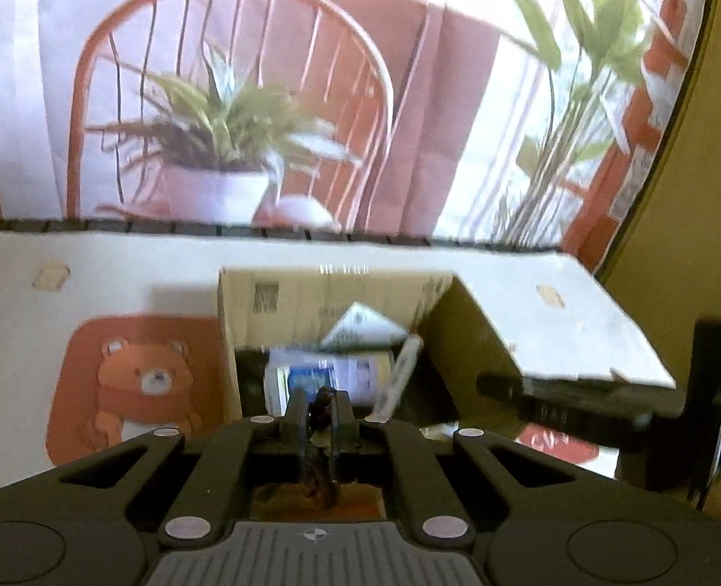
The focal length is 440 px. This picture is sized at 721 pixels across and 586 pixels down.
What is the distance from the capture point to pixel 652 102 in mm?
559

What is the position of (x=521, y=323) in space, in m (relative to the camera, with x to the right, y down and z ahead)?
(0.202, 0.038, 0.523)

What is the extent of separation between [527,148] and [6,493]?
0.662 m

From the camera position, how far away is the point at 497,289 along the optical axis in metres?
0.575

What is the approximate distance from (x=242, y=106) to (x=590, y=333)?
52.9 cm

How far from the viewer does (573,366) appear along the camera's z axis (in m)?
0.476

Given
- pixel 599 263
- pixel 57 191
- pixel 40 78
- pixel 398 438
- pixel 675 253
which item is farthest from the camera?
pixel 599 263

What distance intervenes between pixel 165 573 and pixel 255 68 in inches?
19.54

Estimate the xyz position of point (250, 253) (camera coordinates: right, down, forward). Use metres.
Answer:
(-0.130, -0.047, 0.509)

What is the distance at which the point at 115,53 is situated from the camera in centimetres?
37.9

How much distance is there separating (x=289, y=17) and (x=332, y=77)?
0.293ft

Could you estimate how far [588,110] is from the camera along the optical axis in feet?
1.824

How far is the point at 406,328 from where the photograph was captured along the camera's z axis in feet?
1.278

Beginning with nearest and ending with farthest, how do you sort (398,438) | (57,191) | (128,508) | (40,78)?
(128,508) < (398,438) < (40,78) < (57,191)

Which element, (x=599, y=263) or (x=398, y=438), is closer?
(x=398, y=438)

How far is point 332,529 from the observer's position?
0.060 metres

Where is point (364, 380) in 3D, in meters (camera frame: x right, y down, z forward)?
(0.003, 0.067, 0.331)

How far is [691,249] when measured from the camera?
1.916 ft

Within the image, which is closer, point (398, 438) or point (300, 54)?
point (398, 438)

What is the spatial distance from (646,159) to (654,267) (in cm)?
18.8

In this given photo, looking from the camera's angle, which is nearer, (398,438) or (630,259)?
(398,438)

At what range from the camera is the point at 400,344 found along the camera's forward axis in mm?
395

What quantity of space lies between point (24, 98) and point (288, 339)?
0.432 m
